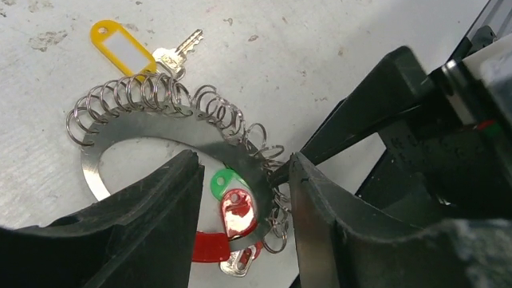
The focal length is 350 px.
Which way must the yellow tag move to reach the red-tagged key located at (x=236, y=207), left or right?

right

With the gripper held still, toward which side of the image should the silver key located at (x=168, y=56) be moved to come in line with it?

right

In the wrist camera image, which vertical direction is the red-tagged key located at (x=236, y=207) from the silver key located at (x=168, y=56)? Reply with down or up.

down

Hey, in this wrist-cam shot, is the yellow tag down or up from the red-tagged key located at (x=236, y=207)?

up

